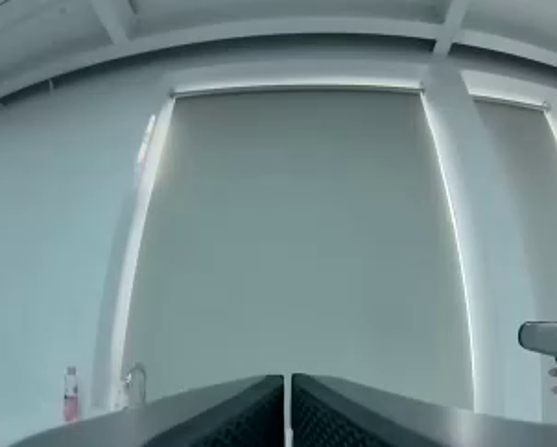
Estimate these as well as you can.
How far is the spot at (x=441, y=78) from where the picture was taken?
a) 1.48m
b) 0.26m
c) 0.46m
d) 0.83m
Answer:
a
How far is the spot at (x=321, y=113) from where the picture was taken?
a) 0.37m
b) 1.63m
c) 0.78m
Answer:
b
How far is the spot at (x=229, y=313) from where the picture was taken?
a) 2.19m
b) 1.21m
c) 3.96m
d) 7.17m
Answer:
b
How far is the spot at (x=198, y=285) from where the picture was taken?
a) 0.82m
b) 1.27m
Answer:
b
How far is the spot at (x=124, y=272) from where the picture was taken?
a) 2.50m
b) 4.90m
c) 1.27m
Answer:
c
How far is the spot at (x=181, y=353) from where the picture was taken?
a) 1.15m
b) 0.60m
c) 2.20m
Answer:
a
